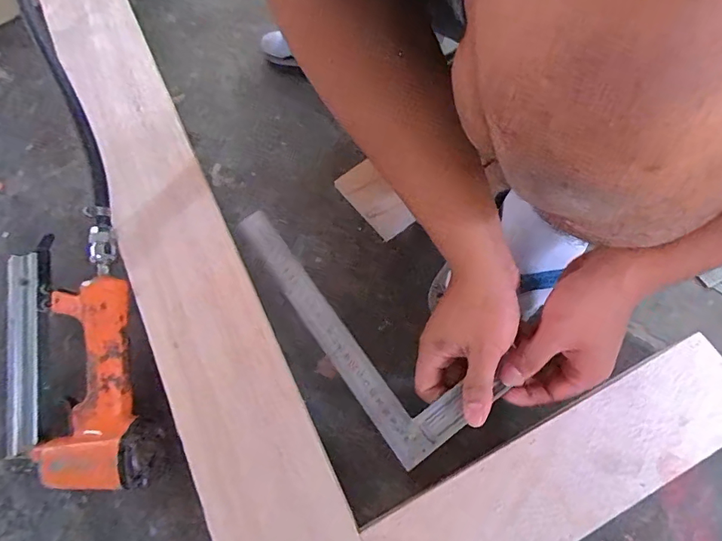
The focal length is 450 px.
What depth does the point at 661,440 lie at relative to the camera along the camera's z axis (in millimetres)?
345

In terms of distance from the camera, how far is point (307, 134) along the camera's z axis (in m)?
0.602

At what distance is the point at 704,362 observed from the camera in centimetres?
36.5

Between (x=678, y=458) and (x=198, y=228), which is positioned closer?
(x=678, y=458)

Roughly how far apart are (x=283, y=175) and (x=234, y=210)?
76 mm

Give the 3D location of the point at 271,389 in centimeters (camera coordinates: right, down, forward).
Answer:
(-7.7, 10.3, 39.4)

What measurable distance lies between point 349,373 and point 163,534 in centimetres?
23.4

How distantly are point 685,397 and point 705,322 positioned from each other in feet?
0.480

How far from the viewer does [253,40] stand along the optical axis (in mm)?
683

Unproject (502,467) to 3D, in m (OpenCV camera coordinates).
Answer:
(0.113, 0.157, 0.350)

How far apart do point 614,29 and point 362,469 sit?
41.8 cm

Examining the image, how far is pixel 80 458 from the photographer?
1.367 ft

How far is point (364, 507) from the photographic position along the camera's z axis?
1.368 feet

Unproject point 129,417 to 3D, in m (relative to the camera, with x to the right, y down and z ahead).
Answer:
(-0.208, 0.132, 0.419)

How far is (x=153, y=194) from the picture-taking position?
0.475 meters

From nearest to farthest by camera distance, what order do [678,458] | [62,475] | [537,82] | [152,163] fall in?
[537,82] < [678,458] < [62,475] < [152,163]

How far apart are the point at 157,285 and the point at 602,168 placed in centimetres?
40.1

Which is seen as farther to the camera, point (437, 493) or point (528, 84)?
point (437, 493)

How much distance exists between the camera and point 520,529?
330 mm

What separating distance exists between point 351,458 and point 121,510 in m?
0.229

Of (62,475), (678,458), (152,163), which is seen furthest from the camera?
(152,163)

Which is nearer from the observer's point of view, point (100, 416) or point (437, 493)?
point (437, 493)

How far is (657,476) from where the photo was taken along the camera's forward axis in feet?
1.100
